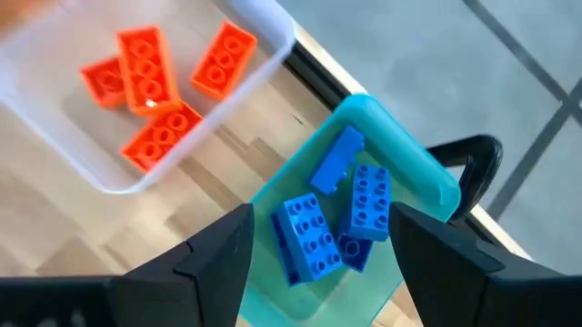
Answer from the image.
Which edge should a side-to-side scan start from, right or left, if the red-orange block near (216, 74) is meant to come after the blue block near (338, 159)?
Right
If a visual-servo error is the red-orange block near (216, 74)'s pixel position minus the blue block near (338, 159)'s, does the x part of that error point right or left?
Left
Scanning this photo from bottom to top, which do you reach first, the blue block near (338, 159) or the red-orange block near (216, 74)?
The blue block
